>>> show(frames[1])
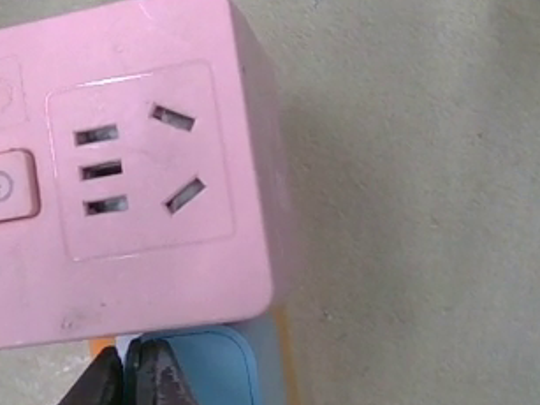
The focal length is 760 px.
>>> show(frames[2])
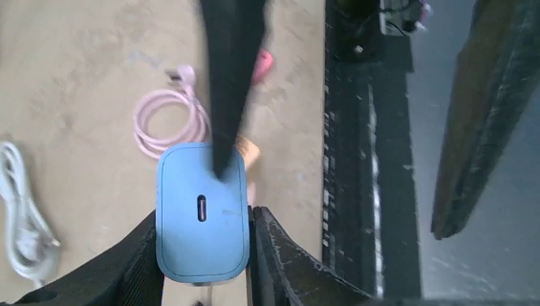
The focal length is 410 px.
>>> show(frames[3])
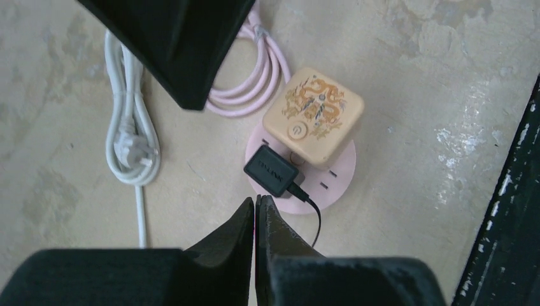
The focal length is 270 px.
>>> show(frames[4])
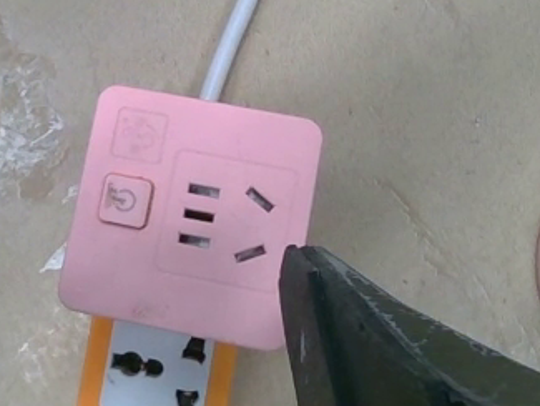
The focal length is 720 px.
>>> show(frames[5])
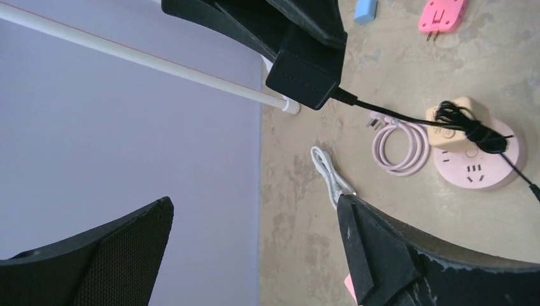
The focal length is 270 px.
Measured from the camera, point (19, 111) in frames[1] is 5 in away.
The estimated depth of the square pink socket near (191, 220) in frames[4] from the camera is 7 in.
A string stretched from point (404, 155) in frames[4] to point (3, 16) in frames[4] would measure 6 in.
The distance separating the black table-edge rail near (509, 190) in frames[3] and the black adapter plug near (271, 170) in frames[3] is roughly 8 in.
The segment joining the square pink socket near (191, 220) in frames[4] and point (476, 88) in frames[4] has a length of 6 in.
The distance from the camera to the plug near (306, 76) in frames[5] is 6 in.
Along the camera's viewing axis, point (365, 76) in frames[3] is 11 in out.
